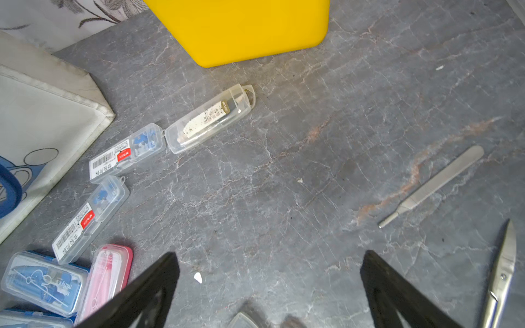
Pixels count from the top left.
- How wide is the labelled case @ [145, 144], so I know how far to open the claw, in centimetres? Return JSON.
- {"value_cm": 4.5}
- Tell me the distance between the yellow box @ [225, 31] and the labelled case @ [145, 144]. Report lengths in centimetres. Return JSON.
- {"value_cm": 18.8}
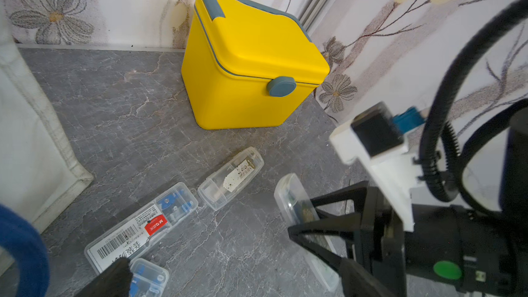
- How wide is the yellow box @ [254, 67], so I know how far to open the claw, in centimetres? Return JSON.
- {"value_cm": 22.3}
